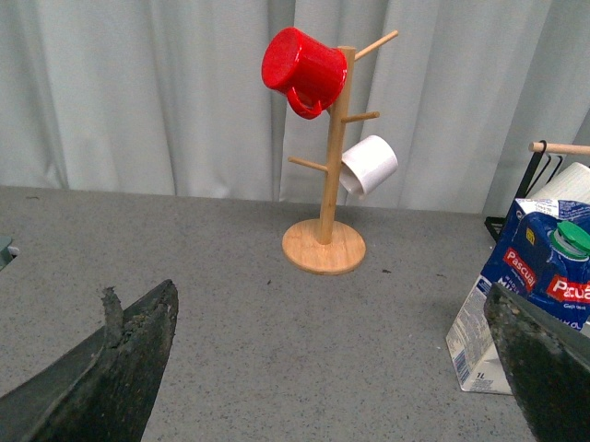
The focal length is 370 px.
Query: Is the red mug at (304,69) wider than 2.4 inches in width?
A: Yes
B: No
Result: A
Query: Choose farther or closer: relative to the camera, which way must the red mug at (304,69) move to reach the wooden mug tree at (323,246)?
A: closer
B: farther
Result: B
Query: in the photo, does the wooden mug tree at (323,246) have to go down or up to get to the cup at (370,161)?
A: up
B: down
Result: A
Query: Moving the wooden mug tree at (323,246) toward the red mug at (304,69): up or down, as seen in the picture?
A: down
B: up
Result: B
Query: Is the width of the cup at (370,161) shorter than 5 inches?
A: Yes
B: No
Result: A
